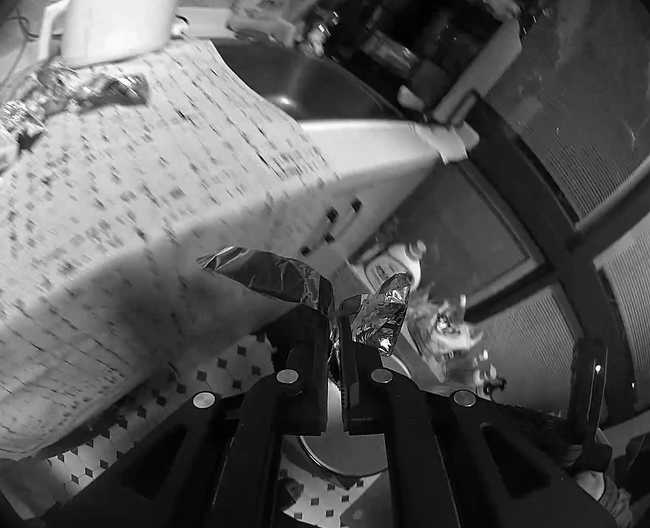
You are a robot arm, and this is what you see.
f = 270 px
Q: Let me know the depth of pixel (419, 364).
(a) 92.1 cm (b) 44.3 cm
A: (a) 92.1 cm
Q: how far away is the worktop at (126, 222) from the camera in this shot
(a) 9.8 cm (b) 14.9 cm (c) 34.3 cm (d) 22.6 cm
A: (b) 14.9 cm
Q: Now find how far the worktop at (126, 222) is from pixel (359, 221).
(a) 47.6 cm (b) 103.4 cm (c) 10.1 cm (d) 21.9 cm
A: (a) 47.6 cm
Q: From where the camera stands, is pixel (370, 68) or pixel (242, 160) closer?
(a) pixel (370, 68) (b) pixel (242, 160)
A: (b) pixel (242, 160)
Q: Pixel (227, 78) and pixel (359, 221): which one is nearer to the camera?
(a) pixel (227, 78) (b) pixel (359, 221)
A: (a) pixel (227, 78)
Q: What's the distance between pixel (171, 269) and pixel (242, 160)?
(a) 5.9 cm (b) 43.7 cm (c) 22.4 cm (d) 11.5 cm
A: (d) 11.5 cm
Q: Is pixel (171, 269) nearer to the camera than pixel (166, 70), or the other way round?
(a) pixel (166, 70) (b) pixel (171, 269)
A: (b) pixel (171, 269)
